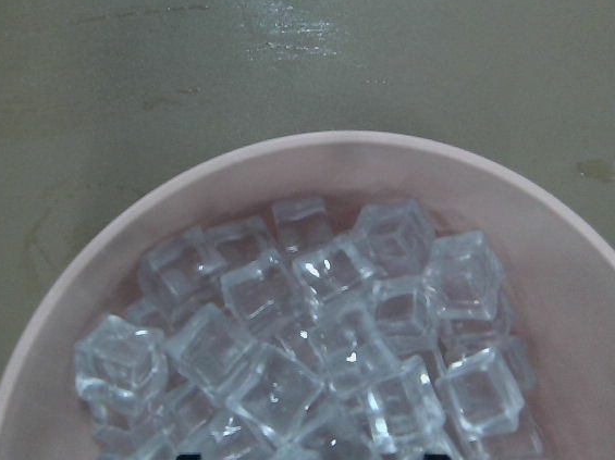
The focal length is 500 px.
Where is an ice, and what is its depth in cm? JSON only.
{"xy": [395, 234], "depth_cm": 18.0}
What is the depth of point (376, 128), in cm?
24.6
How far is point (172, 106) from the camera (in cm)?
24.1
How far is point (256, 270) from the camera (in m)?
0.180
